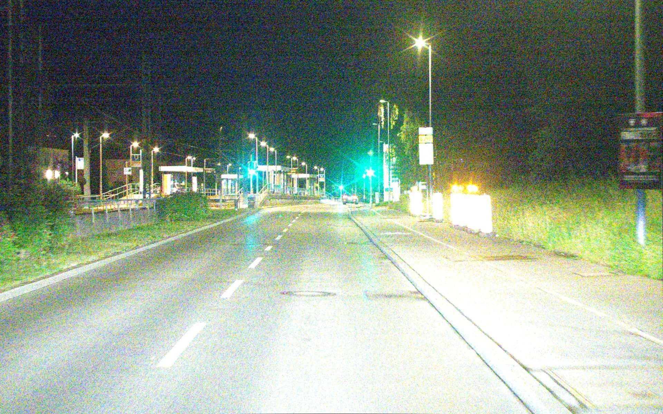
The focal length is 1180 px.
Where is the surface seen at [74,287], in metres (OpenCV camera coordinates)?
(-3.72, 1.23, 17.26)

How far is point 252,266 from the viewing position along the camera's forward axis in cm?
2231

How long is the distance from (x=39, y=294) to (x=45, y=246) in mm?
4613

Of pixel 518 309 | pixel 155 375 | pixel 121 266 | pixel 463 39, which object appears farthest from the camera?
pixel 463 39

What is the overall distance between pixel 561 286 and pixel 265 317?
507 centimetres

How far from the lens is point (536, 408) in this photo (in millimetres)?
8035

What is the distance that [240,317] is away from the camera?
536 inches

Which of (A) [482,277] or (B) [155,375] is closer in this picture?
(B) [155,375]

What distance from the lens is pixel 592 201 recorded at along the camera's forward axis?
1123 inches

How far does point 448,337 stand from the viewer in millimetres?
12063

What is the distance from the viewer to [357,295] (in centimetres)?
1680

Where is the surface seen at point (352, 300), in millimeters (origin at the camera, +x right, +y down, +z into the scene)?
(302, 1301, 15794)

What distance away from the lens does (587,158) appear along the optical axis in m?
56.6

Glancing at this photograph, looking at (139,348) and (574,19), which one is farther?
(574,19)

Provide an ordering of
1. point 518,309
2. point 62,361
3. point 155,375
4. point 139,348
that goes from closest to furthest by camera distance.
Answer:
point 155,375 → point 62,361 → point 139,348 → point 518,309

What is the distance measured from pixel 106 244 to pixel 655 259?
13.3m

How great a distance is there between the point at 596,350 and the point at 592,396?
2.29 metres

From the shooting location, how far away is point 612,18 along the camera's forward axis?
46658 mm

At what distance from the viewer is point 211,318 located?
13.6 metres

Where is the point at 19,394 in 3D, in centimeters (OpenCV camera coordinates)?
(-225, 139, 859)

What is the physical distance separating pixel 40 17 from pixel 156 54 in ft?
60.8

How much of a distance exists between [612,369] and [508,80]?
6196 cm
